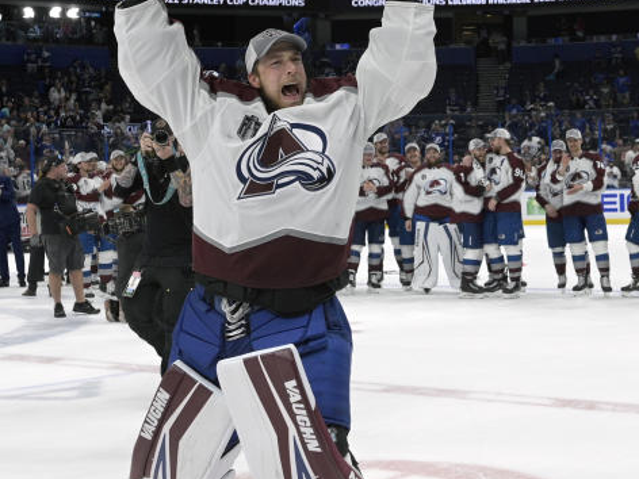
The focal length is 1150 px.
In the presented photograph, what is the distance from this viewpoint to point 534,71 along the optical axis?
39525mm

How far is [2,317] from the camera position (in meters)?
12.2

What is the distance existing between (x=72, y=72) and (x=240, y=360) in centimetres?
3344

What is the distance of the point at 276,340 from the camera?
3.33m

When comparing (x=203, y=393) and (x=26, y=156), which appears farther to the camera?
(x=26, y=156)

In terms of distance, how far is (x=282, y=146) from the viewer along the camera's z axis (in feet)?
11.1

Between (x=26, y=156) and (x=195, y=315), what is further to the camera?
(x=26, y=156)

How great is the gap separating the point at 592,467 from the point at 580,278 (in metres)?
8.61

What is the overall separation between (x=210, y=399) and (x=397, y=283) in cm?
1202

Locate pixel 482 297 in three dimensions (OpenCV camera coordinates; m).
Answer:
(1.87, 0.66, 13.30)

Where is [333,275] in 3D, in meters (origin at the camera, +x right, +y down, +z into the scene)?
(0.04, 0.11, 3.43)

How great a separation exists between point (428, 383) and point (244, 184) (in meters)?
4.09

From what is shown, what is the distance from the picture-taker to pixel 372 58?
348cm

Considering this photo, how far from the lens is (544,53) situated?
133ft

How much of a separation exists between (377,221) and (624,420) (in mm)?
8891

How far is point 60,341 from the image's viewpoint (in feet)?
32.7

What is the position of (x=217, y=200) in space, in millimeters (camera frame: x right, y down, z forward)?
(-307, -116, 3445)

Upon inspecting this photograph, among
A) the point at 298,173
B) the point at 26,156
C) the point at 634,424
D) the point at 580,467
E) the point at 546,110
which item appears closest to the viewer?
the point at 298,173

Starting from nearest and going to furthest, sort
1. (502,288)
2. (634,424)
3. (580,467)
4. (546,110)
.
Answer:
(580,467), (634,424), (502,288), (546,110)

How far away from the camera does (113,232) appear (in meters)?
8.18

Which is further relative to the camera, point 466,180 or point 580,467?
point 466,180

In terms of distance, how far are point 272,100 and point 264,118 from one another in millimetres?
107

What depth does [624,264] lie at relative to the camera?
16.6 metres
